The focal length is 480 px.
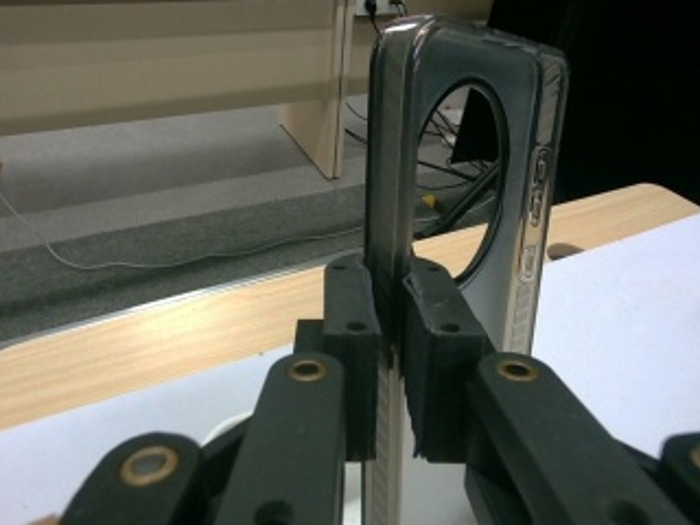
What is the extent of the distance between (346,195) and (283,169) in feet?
1.021

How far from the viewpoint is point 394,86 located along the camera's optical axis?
9.3cm

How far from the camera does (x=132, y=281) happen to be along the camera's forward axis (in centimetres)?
139.3

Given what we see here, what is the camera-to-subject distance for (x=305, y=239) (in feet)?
5.210

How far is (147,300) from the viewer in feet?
4.380

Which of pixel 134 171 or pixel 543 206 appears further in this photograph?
pixel 134 171

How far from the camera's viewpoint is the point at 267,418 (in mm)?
61

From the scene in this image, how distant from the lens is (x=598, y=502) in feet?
0.159

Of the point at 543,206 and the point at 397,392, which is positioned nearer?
the point at 397,392

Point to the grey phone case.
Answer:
(460,184)

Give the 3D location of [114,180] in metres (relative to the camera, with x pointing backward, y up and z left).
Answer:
(-1.815, 0.317, 0.909)

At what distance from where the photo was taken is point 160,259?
4.819 feet

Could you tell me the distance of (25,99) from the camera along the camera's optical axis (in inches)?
51.25

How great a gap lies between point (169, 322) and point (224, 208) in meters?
1.333

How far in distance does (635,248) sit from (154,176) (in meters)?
1.747

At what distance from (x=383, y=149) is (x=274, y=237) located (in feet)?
4.956

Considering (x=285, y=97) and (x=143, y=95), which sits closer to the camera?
(x=143, y=95)

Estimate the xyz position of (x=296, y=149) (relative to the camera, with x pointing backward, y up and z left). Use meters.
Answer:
(-2.059, 0.489, 0.234)
